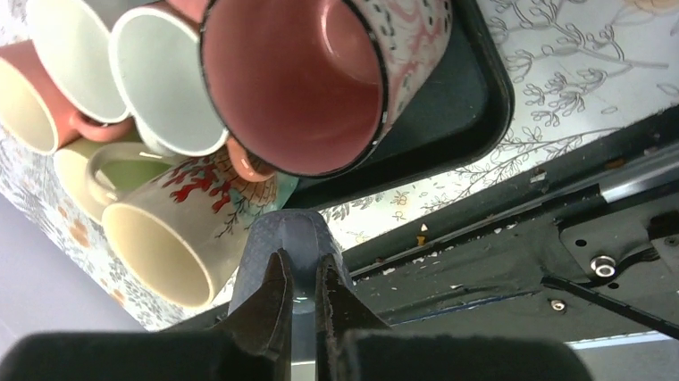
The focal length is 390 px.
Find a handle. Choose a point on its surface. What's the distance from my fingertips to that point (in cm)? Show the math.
Where the fingertips would meet: at (306, 262), depth ≈ 14.9 cm
Handle: at (100, 134), depth ≈ 29.2 cm
Forward = object depth − fingertip depth = 29.2 − 14.9 = 14.3 cm
Right of the fingertips ≈ -15.8 cm
Down from the fingertips ≈ -8.0 cm
Total distance = √(forward² + right² + down²) = √(14.3² + (-15.8)² + (-8.0)²) = 22.8 cm
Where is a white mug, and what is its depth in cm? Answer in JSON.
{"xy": [177, 221], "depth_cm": 22.8}
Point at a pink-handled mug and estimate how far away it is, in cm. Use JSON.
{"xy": [3, 76], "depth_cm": 30.8}
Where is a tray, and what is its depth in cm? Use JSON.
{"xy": [450, 126], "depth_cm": 25.4}
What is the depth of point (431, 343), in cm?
3.3
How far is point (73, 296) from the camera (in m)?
0.784
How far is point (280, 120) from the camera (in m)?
0.186
